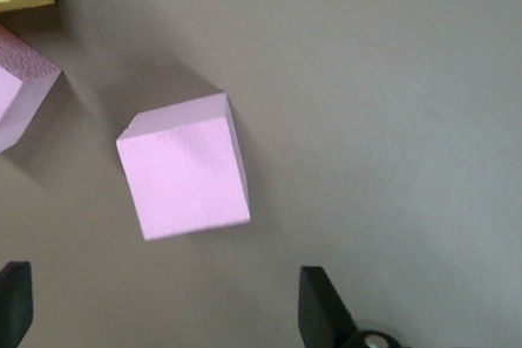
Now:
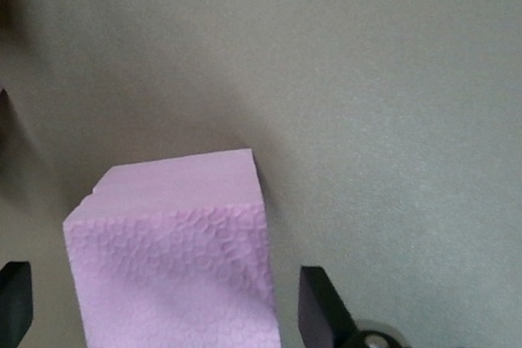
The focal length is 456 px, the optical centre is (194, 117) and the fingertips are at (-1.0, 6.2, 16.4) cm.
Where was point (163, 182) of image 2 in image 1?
[171, 116]
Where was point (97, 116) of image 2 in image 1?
[125, 82]
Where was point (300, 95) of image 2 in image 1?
[253, 55]
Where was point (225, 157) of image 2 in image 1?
[209, 99]
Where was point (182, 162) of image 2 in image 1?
[182, 104]
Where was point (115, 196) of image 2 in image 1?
[143, 126]
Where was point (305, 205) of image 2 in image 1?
[264, 125]
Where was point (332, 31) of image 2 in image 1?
[269, 11]
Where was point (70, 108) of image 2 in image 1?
[107, 78]
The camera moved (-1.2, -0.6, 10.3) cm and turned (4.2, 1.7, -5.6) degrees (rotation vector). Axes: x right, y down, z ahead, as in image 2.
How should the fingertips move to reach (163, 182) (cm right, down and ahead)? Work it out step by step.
In image 1: (171, 116)
Lens distortion: small
Corrected for the turn = (171, 116) rotated by (-4.2, -1.7, 5.6) degrees = (156, 147)
Parallax in y = 147 − 182 = -35 px
Pixels from centre = 147 − 117 = 30 px
Depth = (focal length × move down − pixels from centre × move ahead) / parallax = (456 × (-0.6) − 30 × 10.3) / (-35) = (-273.6 − 309) / (-35) = -582.6 / (-35) = 16.6 cm
Right of the camera = (x − centre x) × depth / focal length = (163 − 194) × 16.6 / 456 = -1.1 cm
Down from the camera = (y − centre y) × depth / focal length = (182 − 117) × 16.6 / 456 = 2.4 cm
Offset = (right, down, depth) − fingertips = (-1.1, 2.4, 16.6) − (-1.0, 6.2, 16.4) = (-0.1, -3.8, 0.2) cm
Would the fingertips close on that exact spot? no
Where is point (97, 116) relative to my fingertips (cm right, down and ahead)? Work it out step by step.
In image 1: (125, 82)
Lens distortion: small, but there's too little parallax to triangulate reliably
Depth by eye ≈ 19.2 cm
Right of the camera = (x − centre x) × depth / focal length = (97 − 194) × 19.2 / 456 = -4.1 cm
Down from the camera = (y − centre y) × depth / focal length = (116 − 117) × 19.2 / 456 = 0.0 cm
Offset = (right, down, depth) − fingertips = (-4.1, 0.0, 19.2) − (-1.0, 6.2, 16.4) = (-3.1, -6.2, 2.8) cm
Would the fingertips close on that exact spot? no
